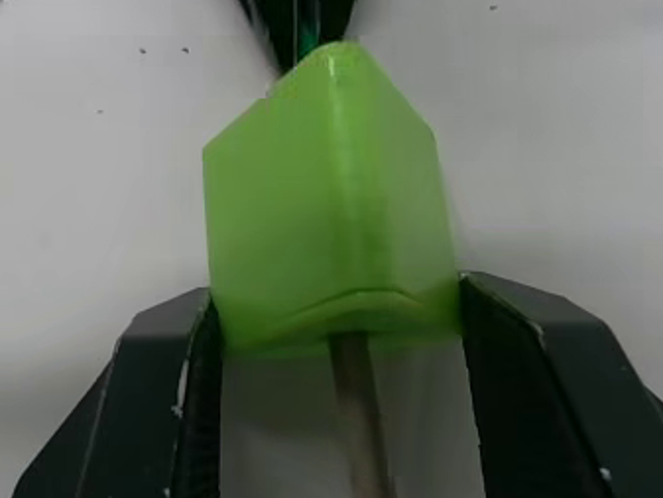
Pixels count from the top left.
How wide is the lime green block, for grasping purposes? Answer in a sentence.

The lime green block is approximately 3.0 cm in width.

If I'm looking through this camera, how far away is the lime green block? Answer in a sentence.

The lime green block sits 8.3 cm from the camera.

